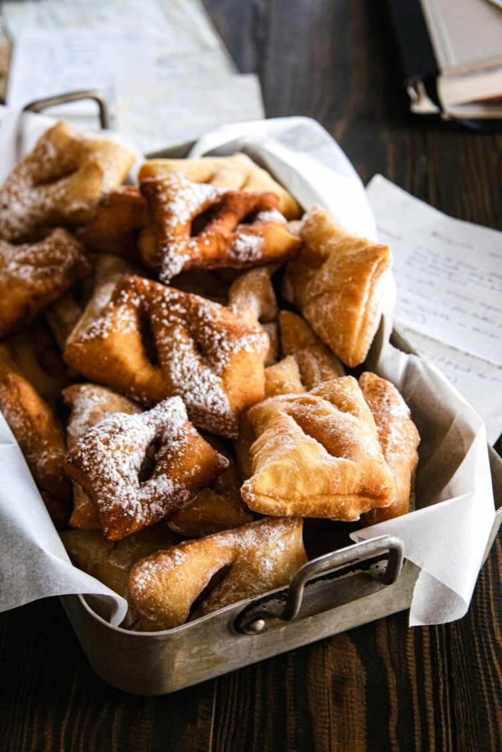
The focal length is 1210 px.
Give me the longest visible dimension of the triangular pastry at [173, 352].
96 millimetres.
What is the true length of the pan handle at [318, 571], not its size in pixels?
80 millimetres.
